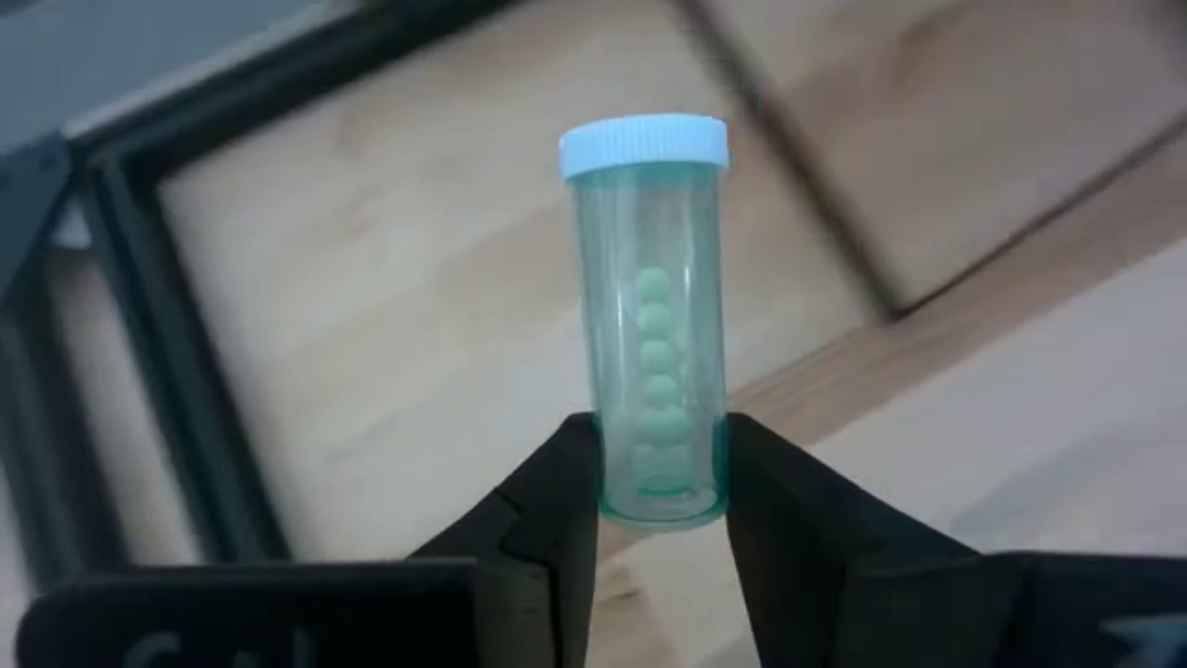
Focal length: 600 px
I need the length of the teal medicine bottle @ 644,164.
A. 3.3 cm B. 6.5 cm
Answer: B
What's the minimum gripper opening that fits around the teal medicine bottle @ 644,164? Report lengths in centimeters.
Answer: 2.2 cm
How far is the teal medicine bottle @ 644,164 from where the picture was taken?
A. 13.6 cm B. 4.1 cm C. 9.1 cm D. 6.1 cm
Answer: C
